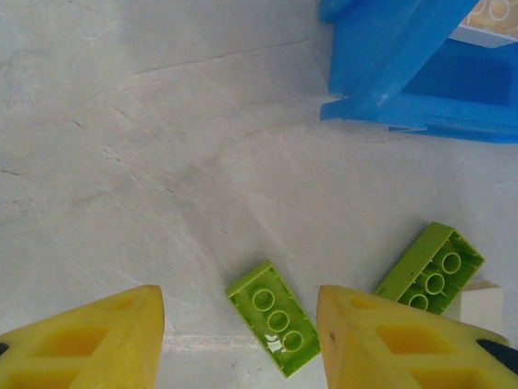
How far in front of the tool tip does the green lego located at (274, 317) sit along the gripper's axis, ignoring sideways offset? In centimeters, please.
8.2 cm.
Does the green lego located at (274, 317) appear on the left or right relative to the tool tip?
Right.
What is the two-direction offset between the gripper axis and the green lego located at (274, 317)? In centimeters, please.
Right 2.1 cm and down 9.6 cm.
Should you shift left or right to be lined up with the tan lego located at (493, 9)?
Right.
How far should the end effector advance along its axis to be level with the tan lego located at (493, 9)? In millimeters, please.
153 mm.
